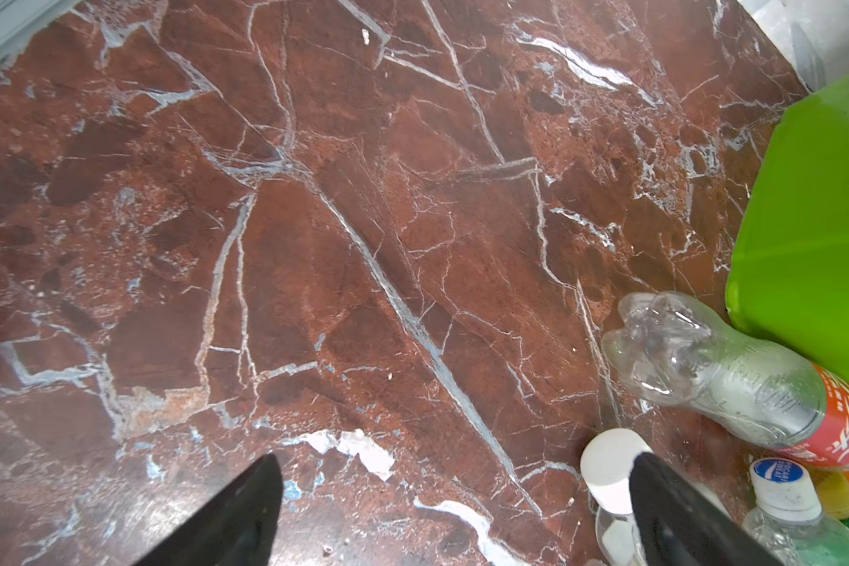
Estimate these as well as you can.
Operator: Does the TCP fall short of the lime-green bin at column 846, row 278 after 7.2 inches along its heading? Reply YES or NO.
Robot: NO
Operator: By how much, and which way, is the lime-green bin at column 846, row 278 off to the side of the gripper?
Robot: Right 9.0 inches
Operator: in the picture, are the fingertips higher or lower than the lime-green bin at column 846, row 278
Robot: Lower
